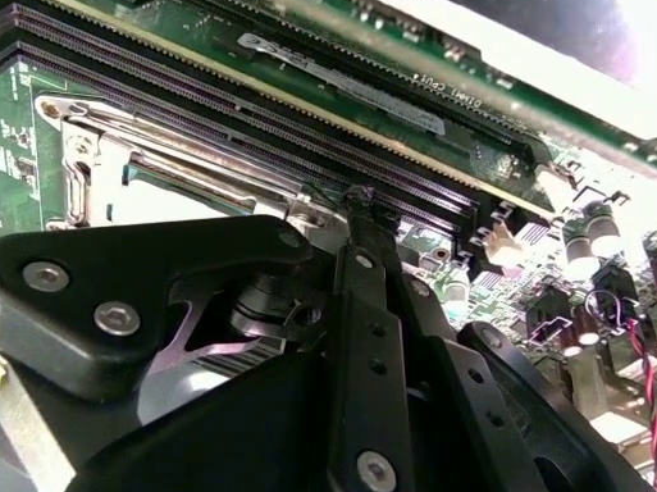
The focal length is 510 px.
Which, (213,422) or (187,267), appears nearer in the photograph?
(213,422)

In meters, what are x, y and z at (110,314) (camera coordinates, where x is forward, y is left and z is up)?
(0.072, 0.031, -0.010)

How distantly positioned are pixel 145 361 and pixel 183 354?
2.9 centimetres

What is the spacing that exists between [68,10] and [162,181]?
51 millimetres

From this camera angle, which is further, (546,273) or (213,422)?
(546,273)

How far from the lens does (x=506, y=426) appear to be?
81 mm

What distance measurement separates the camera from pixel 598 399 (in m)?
0.16

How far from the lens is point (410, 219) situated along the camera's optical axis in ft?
0.49

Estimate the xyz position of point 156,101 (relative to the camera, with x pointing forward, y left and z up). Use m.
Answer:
(0.138, 0.046, 0.039)

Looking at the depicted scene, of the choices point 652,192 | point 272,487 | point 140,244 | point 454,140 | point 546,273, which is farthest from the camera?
point 546,273

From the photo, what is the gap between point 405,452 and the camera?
67 mm

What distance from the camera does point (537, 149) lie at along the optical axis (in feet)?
0.41

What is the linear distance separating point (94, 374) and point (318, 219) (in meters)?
0.09

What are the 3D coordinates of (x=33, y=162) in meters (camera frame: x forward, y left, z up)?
(0.168, 0.098, 0.028)

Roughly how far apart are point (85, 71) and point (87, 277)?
8.2 centimetres

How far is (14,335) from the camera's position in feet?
0.22

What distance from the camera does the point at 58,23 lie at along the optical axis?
12.6cm

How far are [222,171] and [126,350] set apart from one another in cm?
8.9

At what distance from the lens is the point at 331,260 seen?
124mm

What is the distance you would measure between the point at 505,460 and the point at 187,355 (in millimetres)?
61

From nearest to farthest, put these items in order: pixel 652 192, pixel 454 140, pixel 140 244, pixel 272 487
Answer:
pixel 272 487 < pixel 140 244 < pixel 454 140 < pixel 652 192

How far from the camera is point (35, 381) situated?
0.07 meters

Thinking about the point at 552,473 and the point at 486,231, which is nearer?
the point at 552,473
